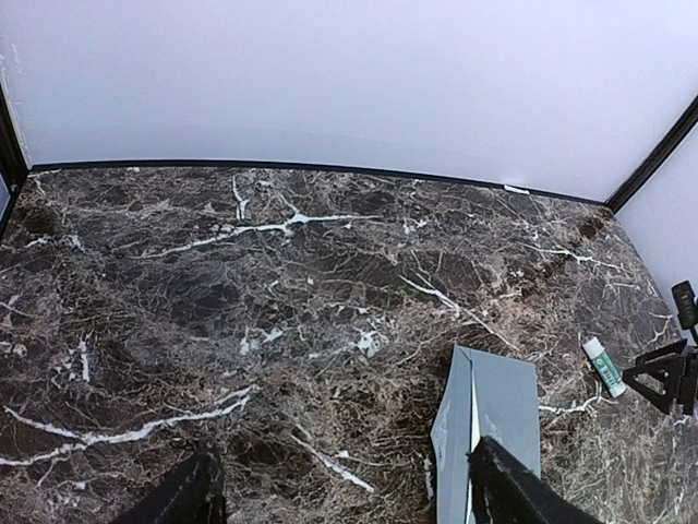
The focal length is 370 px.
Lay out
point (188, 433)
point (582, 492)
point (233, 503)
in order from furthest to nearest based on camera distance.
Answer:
1. point (582, 492)
2. point (188, 433)
3. point (233, 503)

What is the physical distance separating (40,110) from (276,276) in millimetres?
362

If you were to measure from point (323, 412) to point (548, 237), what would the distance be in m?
0.472

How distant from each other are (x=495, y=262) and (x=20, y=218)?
1.970 feet

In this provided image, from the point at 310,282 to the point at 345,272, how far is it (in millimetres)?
42

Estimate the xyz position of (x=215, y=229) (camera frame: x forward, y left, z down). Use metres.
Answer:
(0.386, 0.133, -0.036)

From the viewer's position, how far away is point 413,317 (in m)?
0.390

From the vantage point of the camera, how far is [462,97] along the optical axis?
467mm

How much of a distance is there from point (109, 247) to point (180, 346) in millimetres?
136

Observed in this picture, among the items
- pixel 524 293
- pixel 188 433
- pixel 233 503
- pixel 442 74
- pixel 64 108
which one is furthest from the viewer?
pixel 524 293

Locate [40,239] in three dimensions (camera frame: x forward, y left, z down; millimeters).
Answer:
(314, 322, -26)

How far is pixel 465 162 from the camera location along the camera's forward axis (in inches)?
22.49

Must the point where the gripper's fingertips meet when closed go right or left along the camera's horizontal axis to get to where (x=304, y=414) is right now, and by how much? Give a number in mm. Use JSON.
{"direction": "left", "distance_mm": 32}

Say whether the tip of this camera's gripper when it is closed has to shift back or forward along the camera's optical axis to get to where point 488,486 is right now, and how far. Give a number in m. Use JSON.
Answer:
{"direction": "back", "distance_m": 0.022}

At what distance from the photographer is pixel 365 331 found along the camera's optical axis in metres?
0.365

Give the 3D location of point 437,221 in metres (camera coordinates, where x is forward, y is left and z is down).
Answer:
(0.494, -0.133, -0.057)

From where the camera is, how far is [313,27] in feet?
1.156

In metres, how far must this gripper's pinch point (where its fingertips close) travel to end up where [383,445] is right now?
0.236

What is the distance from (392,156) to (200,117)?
0.902ft

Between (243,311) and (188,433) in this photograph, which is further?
(243,311)

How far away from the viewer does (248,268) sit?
0.371 meters

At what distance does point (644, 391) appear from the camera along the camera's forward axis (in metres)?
0.318

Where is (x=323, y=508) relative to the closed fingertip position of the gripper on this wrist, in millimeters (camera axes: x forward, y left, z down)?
(163, 16, 141)

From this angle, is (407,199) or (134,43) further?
(407,199)

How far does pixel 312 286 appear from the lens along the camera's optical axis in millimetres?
378

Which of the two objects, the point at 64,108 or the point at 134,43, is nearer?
the point at 134,43

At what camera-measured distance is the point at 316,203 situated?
448 mm
